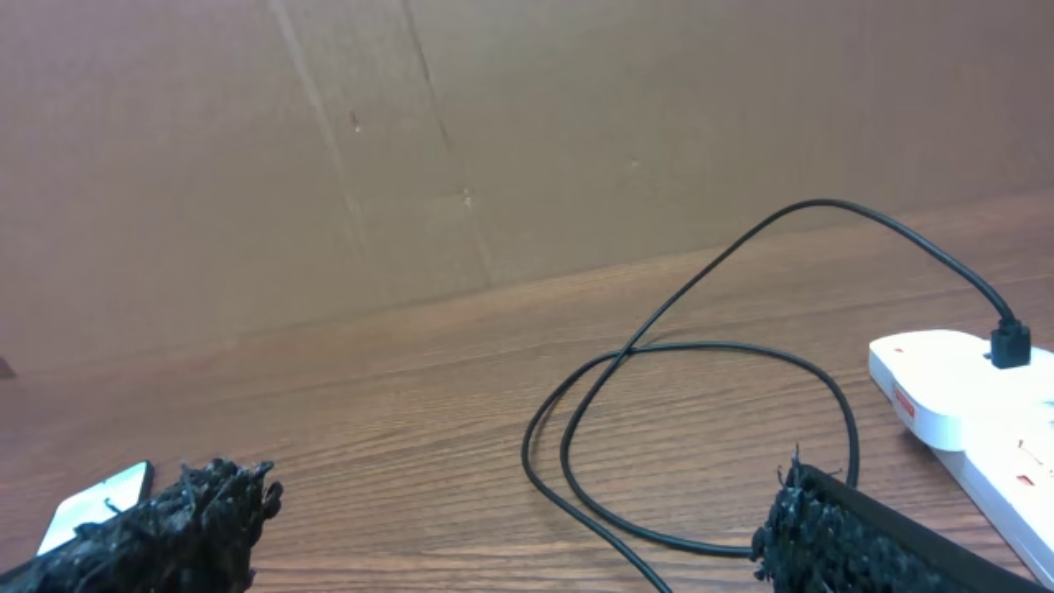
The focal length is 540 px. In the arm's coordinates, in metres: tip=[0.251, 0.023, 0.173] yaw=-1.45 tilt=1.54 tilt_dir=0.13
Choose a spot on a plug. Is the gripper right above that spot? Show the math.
Plug: at (1012, 338)
Going straight down, the gripper lands: below the picture
Gap right in the picture: about 0.212 m
Gap up in the picture: about 0.153 m
Picture right, in the arm's axes = (cos(yaw), sin(yaw)) = (cos(-1.45), sin(-1.45)) = (0.121, -0.993)
Picture up, in the arm's axes = (-sin(yaw), cos(yaw)) = (0.993, 0.121)
Move = gap right * picture right + gap up * picture up = 0.212 * (0.121, -0.993) + 0.153 * (0.993, 0.121) = (0.178, -0.192) m
Goal = tip + move = (0.251, 0.023) + (0.178, -0.192) = (0.429, -0.169) m
Length of the move = sqrt(0.178^2 + (-0.192)^2) = 0.262 m
Lined up (within 0.02 m)? 0.262 >= 0.02, so no
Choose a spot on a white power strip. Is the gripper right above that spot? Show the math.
White power strip: at (975, 406)
Going straight down, the gripper lands: below the picture
Gap right in the picture: about 0.189 m
Gap up in the picture: about 0.140 m
Picture right, in the arm's axes = (cos(yaw), sin(yaw)) = (cos(-1.45), sin(-1.45)) = (0.121, -0.993)
Picture up, in the arm's axes = (-sin(yaw), cos(yaw)) = (0.993, 0.121)
Move = gap right * picture right + gap up * picture up = 0.189 * (0.121, -0.993) + 0.140 * (0.993, 0.121) = (0.162, -0.171) m
Goal = tip + move = (0.251, 0.023) + (0.162, -0.171) = (0.413, -0.148) m
Length of the move = sqrt(0.162^2 + (-0.171)^2) = 0.236 m
Lined up (within 0.02 m)? 0.236 >= 0.02, so no
